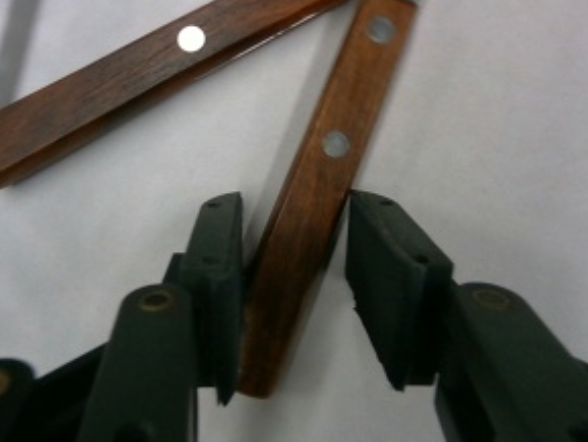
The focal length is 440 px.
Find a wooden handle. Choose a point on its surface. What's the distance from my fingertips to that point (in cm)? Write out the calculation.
Where the fingertips would meet: at (297, 227), depth ≈ 11.4 cm
Wooden handle: at (294, 247), depth ≈ 9.0 cm
Ahead = object depth - fingertip depth = 9.0 - 11.4 = -2.4 cm
Right of the fingertips ≈ -0.3 cm
Down from the fingertips ≈ 0.3 cm
Straight-line distance = √(ahead² + right² + down²) = √((-2.4)² + (-0.3)² + 0.3²) = 2.4 cm
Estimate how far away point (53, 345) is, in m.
0.114
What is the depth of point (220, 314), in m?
0.067
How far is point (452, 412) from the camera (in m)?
0.064
